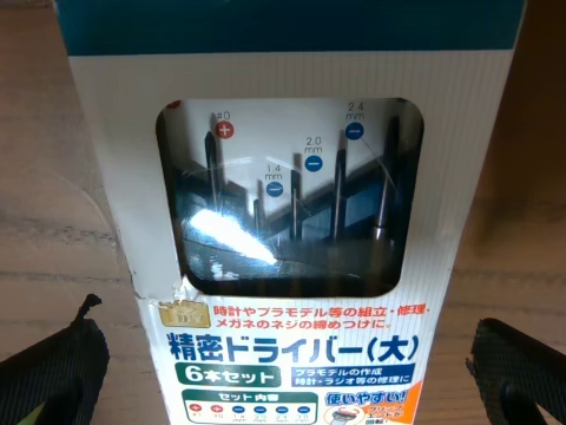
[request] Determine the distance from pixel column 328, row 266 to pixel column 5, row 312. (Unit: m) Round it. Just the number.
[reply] 0.11
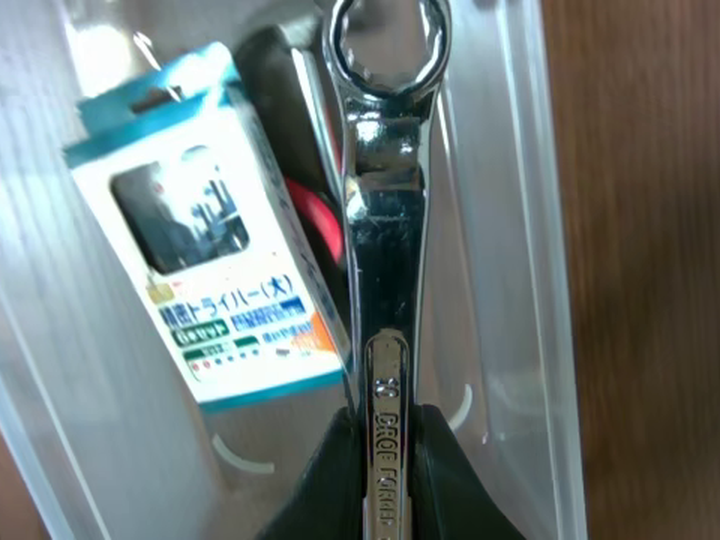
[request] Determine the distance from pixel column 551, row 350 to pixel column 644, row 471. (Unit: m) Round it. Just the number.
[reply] 0.11
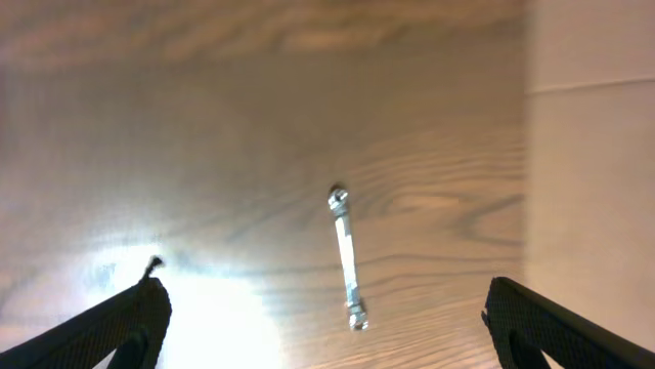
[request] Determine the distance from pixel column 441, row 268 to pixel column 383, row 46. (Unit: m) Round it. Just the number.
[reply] 0.26
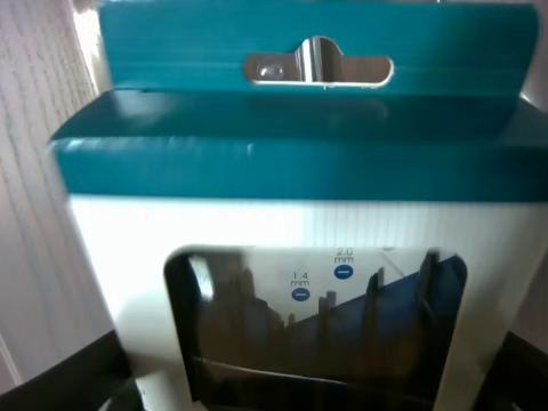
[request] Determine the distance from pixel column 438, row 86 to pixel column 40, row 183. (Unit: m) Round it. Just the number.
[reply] 0.19
